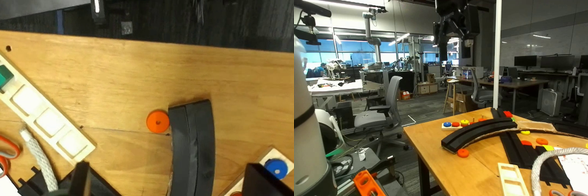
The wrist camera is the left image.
Query: the orange coin near [158, 121], width
[inches] Number only.
Result: 1.5
Query: What's the length of the vector from the pale wooden peg rack near [274, 152] to the black curved track near [191, 148]? [inches] Number only.
Result: 5.8
Query: I want to know how far the black curved track near [191, 148] is from the camera. [inches] Number only.
Result: 17.9
